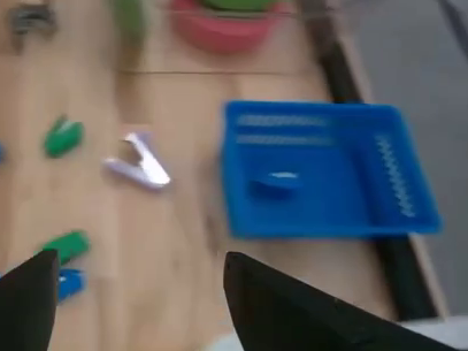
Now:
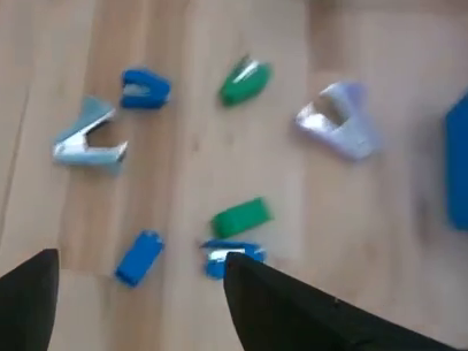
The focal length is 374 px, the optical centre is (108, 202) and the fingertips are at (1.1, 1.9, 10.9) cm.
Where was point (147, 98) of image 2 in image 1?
out of view
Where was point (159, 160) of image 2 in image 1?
out of view
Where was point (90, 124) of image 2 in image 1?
out of view
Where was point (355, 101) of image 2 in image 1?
[149, 143]
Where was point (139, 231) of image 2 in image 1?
out of view
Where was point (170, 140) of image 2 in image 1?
[5, 190]
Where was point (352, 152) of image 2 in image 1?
[153, 185]
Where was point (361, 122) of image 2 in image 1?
[156, 159]
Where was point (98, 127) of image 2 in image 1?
out of view
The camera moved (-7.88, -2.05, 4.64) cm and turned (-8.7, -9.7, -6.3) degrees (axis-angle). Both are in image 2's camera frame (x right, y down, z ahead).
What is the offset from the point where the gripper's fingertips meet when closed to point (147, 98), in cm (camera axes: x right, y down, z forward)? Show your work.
Same point in image 1: out of view, so can't triangulate
Depth ~ 28.3 cm
Right of the camera = (x - centre x) * depth / focal length = (147 - 108) * 28.3 / 374 = 3.0 cm
Down from the camera = (y - centre y) * depth / focal length = (98 - 202) * 28.3 / 374 = -7.9 cm
Offset = (right, down, depth) - fingertips = (3.0, -7.9, 28.3) - (1.1, 1.9, 10.9) = (1.9, -9.8, 17.4) cm
Would the fingertips close on that exact spot? no
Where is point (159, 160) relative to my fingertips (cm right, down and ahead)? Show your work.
Same point in image 1: out of view, so can't triangulate
Depth ~ 28.5 cm
Right of the camera = (x - centre x) * depth / focal length = (159 - 108) * 28.5 / 374 = 3.9 cm
Down from the camera = (y - centre y) * depth / focal length = (160 - 202) * 28.5 / 374 = -3.2 cm
Offset = (right, down, depth) - fingertips = (3.9, -3.2, 28.5) - (1.1, 1.9, 10.9) = (2.8, -5.1, 17.6) cm
Would the fingertips close on that exact spot? no
